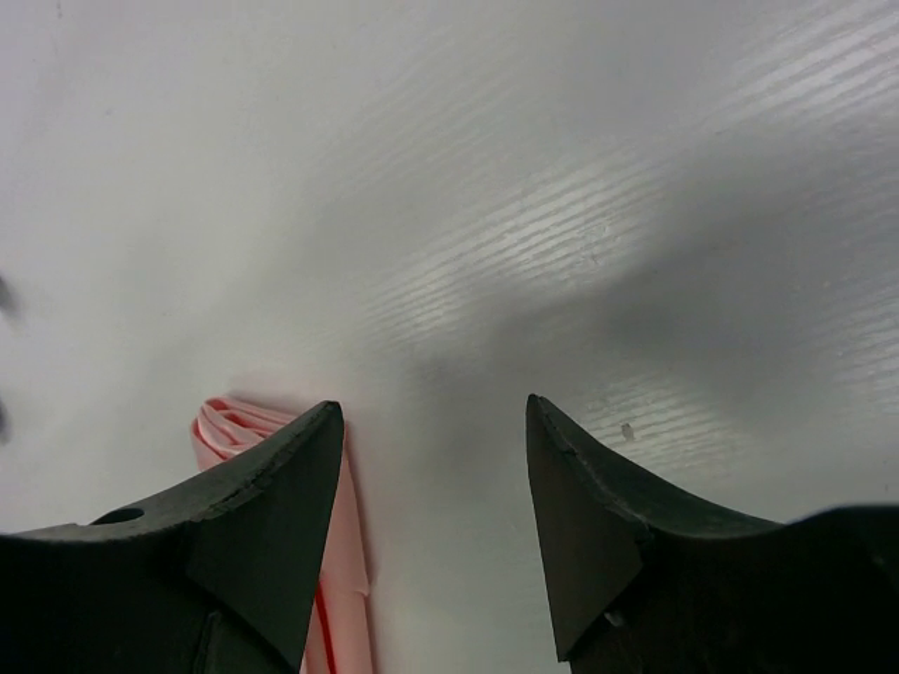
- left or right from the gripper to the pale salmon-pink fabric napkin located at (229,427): left
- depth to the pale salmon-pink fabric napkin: 0.249 metres
